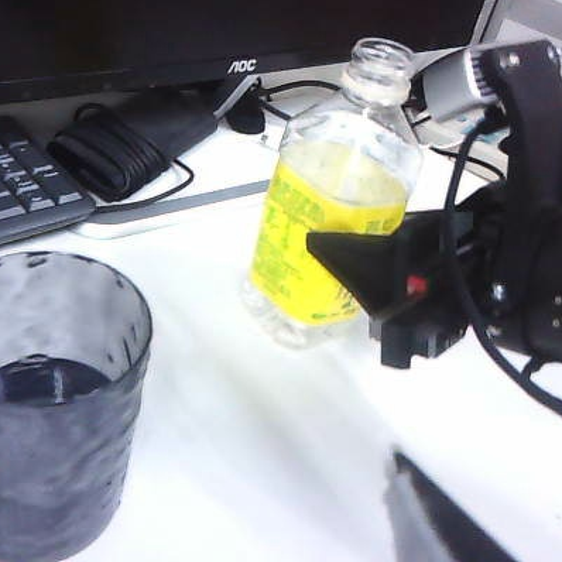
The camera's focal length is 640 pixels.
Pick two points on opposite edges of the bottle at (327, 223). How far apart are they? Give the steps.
True size ≈ 17.4 cm
Endpoints: (287, 345), (388, 41)
Size in pixels = √((388 - 287)² + (345 - 41)²) = 320 px
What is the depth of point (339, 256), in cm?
29.8
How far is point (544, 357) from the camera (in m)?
0.252
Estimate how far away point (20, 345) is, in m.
0.269
